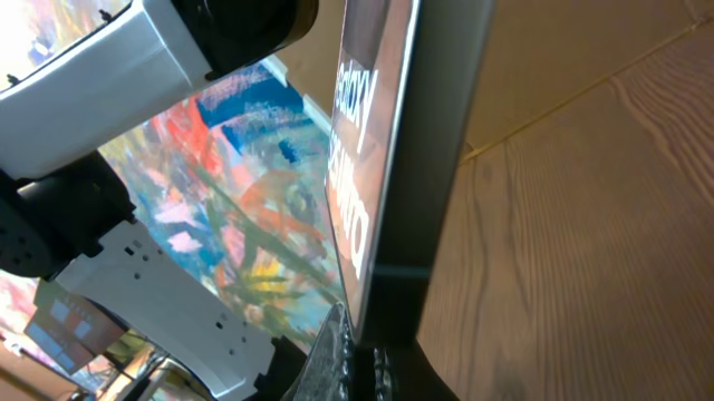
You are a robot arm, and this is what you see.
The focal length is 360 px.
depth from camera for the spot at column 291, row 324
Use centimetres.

The spot at column 291, row 324 lies at roughly 143.0 centimetres from the camera.

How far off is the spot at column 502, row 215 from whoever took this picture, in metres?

In this image, the depth of the spot at column 502, row 215 is roughly 0.552 metres.

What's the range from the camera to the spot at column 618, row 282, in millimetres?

The depth of the spot at column 618, row 282 is 343 millimetres.

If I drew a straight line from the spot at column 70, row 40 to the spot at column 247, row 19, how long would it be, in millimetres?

The distance separating the spot at column 70, row 40 and the spot at column 247, row 19 is roughly 1004 millimetres.

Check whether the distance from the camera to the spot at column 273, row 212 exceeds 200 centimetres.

No

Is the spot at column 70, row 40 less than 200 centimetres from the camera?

Yes

